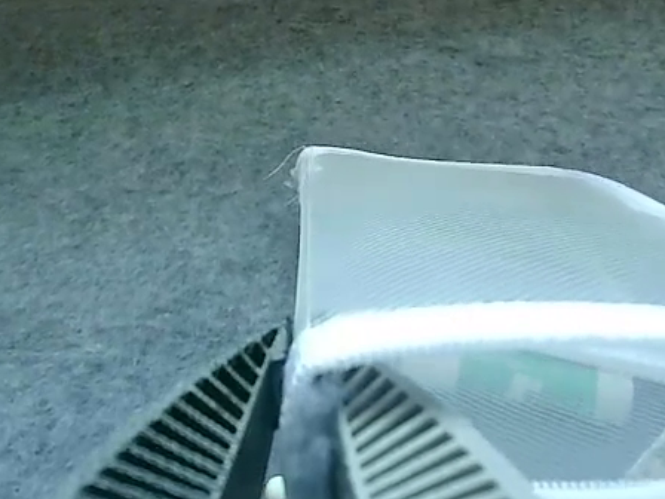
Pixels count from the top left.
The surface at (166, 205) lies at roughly 333 mm from the camera.
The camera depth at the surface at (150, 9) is 453 mm.
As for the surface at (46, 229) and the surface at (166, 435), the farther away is the surface at (46, 229).
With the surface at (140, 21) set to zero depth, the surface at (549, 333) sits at -332 mm.
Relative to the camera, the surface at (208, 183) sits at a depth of 343 mm.
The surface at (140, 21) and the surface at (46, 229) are 185 mm apart.
